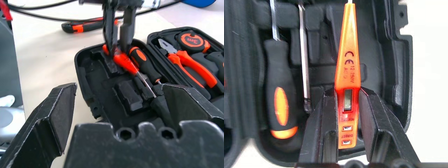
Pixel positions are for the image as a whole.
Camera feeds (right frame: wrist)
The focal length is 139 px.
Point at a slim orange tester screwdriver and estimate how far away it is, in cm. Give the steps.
Location: (346, 73)
Edge pixels: (335, 75), (360, 75)
Size in the image = 360 - 335 = 25 px
True size: about 1.6 cm
Distance = focal length * true size / size in the image = 139 * 1.6 / 25 = 8.9 cm
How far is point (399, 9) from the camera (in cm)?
12.5
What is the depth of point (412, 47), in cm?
12.8
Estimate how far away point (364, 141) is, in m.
0.077
